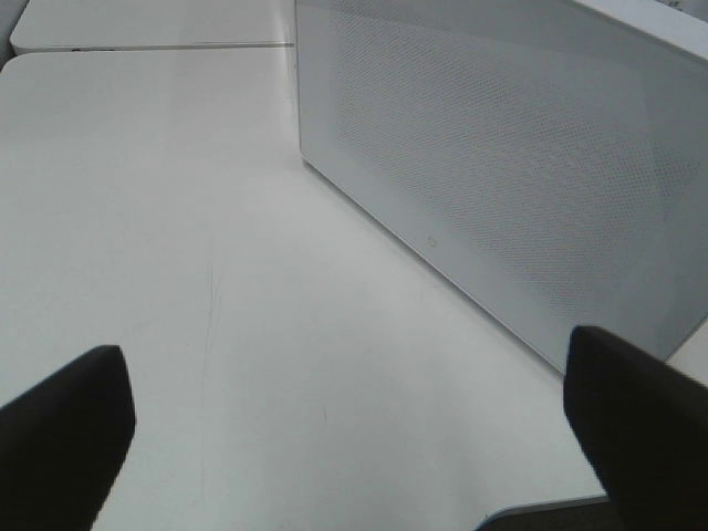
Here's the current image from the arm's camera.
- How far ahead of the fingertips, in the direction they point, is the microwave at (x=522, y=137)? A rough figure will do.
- Roughly 9 inches ahead of the tips.
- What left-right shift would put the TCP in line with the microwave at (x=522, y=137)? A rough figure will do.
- 4 inches to the right, roughly.
